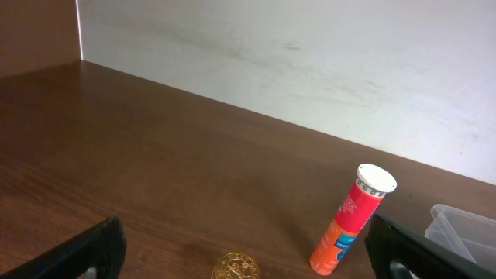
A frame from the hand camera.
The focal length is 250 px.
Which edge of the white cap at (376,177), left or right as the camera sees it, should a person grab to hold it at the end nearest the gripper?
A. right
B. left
B

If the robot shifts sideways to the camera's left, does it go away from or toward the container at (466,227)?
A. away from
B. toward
A

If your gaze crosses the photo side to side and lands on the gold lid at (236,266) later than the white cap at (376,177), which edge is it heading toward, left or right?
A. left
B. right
A

